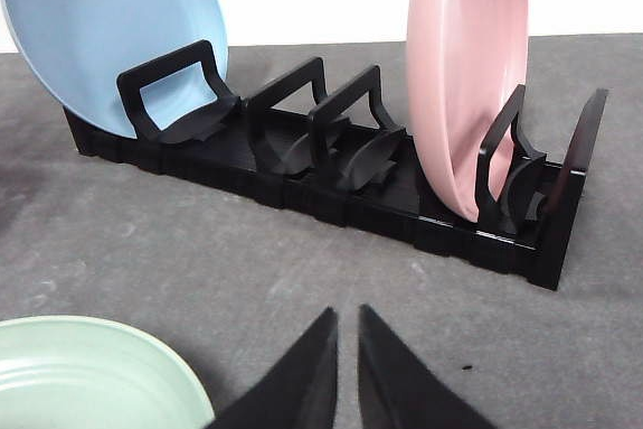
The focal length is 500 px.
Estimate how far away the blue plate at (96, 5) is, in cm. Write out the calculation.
Physical span ≈ 18.6 cm
Edges: (13, 36), (225, 36)
Span in the image = 225 - 13 = 212 px
Distance from the camera = focal length · physical span / span in the image = 500 · 18.6 / 212 = 43.9 cm
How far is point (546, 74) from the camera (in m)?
0.57
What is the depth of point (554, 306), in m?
0.28
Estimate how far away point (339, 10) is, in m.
0.67
